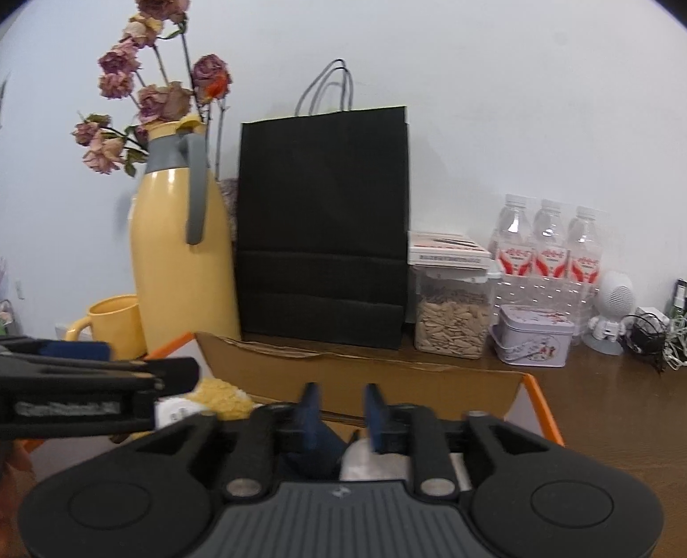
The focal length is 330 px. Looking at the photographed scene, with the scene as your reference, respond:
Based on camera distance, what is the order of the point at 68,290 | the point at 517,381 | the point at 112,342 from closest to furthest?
the point at 517,381 → the point at 112,342 → the point at 68,290

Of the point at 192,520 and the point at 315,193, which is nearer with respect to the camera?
the point at 192,520

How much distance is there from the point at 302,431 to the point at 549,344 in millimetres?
416

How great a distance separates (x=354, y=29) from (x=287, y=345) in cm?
55.9

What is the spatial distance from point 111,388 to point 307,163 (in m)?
0.41

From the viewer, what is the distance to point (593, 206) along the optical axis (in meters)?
0.44

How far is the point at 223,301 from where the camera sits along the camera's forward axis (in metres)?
0.40

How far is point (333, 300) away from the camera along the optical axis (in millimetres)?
464

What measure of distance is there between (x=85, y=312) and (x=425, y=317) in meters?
1.00

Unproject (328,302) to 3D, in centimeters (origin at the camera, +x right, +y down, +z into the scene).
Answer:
(-2.2, 3.3, 46.7)

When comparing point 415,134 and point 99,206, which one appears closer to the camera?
point 415,134

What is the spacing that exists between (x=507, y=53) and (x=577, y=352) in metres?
0.51

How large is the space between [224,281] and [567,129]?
1.938 ft

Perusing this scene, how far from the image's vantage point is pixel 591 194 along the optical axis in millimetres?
433

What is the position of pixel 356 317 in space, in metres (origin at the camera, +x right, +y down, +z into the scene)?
(0.018, 0.053, 0.459)

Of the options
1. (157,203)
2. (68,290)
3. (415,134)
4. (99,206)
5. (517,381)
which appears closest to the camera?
(517,381)

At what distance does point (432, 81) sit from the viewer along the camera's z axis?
1.520ft

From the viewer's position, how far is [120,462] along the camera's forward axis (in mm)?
51

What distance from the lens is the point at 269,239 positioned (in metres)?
0.48

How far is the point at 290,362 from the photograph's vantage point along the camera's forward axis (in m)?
0.30

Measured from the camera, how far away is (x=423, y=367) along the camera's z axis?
263mm

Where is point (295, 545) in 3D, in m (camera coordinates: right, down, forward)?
(-0.007, 0.040, 0.037)
